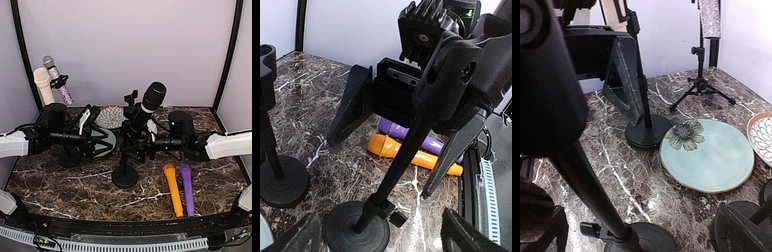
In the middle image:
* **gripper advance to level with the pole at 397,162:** 4.0 centimeters
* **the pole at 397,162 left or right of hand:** right
